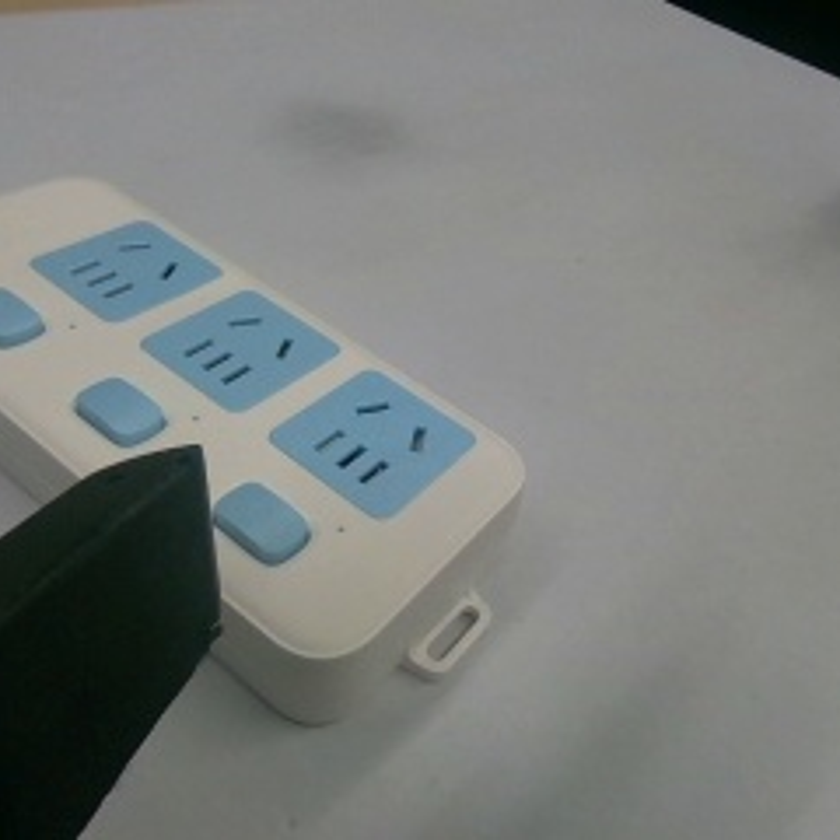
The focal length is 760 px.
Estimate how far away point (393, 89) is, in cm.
37.3
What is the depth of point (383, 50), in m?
0.41
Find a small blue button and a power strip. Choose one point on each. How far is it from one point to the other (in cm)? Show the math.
Small blue button: at (260, 519), depth ≈ 14.8 cm
Power strip: at (96, 344), depth ≈ 17.4 cm
Offset in the image plane ≈ 6.0 cm
Depth offset = 17.4 - 14.8 = 2.6 cm
Straight-line distance = sqrt(offset in the image plane^2 + depth offset^2) = sqrt(6.0^2 + 2.6^2) = 6.5 cm
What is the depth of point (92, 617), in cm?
6.7
